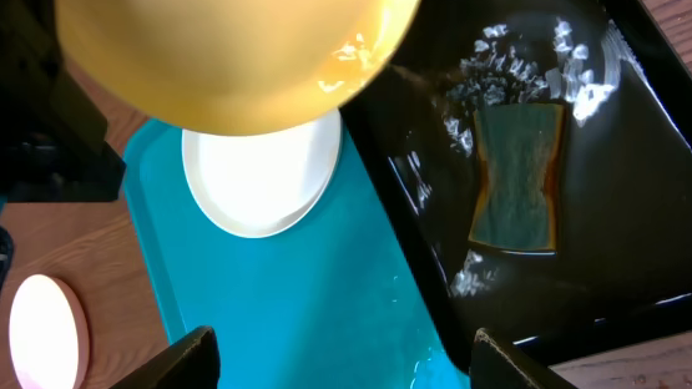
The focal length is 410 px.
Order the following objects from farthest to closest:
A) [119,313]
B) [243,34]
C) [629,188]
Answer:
[119,313]
[629,188]
[243,34]

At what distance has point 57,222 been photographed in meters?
0.57

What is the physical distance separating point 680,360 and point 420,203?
18.4 centimetres

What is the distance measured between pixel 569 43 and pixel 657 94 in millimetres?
61

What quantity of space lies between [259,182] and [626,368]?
0.32m

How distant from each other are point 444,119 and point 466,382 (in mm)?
195

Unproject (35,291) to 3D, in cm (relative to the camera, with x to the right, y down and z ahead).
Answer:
(-44.4, 13.8, 56.6)

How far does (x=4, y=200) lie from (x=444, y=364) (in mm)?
284

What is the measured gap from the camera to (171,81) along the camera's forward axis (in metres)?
0.21

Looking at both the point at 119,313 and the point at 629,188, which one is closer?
the point at 629,188

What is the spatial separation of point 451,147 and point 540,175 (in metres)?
0.07

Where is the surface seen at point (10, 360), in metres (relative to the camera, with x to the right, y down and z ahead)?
(-0.539, 0.267, 0.633)

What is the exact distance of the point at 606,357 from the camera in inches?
10.04

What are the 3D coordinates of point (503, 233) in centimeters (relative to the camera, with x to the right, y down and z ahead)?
(10.1, 2.5, 25.9)

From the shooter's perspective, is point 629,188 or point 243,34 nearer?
point 243,34

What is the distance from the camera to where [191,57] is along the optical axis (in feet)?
0.69

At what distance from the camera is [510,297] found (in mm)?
279

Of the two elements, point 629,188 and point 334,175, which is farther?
point 334,175

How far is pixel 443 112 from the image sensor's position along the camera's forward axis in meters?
0.30

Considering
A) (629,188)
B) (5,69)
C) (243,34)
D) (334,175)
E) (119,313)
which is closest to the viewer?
(5,69)

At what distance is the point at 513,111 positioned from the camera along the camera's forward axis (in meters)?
0.27

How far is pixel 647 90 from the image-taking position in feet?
0.81

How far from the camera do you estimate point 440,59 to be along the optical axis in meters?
0.31
